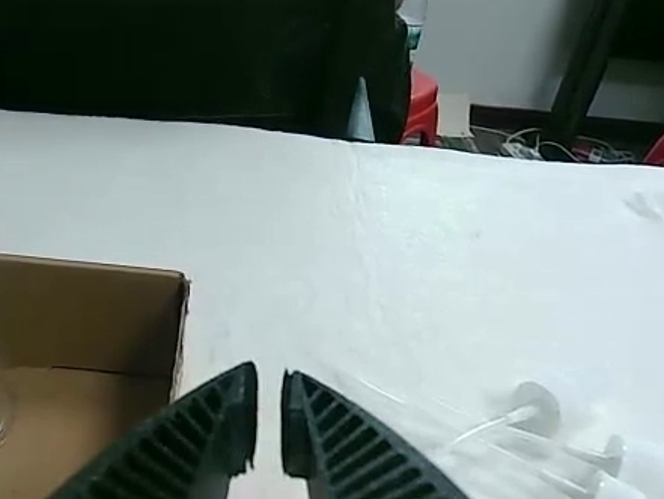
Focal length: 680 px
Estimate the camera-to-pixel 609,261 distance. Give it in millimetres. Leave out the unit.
421

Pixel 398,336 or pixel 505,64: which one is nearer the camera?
pixel 398,336

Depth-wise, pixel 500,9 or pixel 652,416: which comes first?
pixel 652,416

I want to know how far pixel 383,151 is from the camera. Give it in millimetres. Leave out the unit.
505

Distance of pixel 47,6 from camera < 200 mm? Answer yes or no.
no

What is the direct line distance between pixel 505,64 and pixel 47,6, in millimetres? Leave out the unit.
1489

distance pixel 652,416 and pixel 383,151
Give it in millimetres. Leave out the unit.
259

